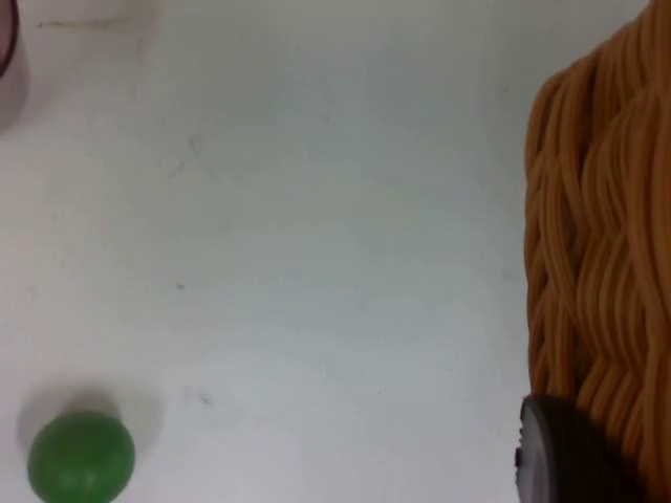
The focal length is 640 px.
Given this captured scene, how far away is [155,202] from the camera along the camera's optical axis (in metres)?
0.315

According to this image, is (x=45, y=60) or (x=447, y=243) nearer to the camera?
(x=45, y=60)

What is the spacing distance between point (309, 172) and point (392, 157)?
5.0cm

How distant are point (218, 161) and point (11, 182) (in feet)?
0.309

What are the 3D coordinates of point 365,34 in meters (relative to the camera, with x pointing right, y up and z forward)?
(0.014, 0.125, 0.353)

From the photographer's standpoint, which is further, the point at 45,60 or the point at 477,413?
the point at 477,413

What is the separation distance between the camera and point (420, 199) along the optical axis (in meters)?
0.368

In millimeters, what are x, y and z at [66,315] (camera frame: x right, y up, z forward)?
(-127, -25, 301)

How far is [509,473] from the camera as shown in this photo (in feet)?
1.309

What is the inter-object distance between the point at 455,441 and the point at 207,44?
10.30 inches

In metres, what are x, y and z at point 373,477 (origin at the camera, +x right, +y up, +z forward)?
(0.019, -0.121, 0.364)

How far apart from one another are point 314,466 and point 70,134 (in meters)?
0.209

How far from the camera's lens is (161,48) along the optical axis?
315mm

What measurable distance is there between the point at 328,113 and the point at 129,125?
0.336 ft

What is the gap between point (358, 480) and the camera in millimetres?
361

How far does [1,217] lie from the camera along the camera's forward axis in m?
0.290

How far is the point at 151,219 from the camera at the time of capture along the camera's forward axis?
0.314 m

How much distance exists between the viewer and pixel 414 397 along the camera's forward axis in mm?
373

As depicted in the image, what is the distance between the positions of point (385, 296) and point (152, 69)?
16.9 cm

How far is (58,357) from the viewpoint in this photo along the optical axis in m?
0.300
